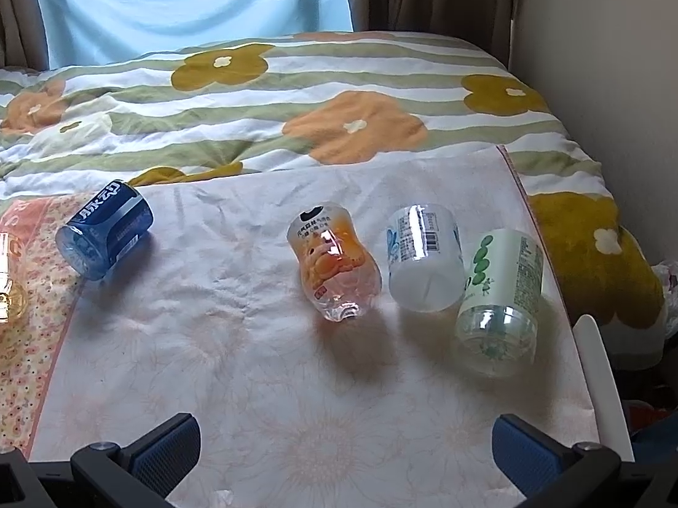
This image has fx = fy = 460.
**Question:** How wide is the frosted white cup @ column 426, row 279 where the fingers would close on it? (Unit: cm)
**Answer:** 5.7 cm

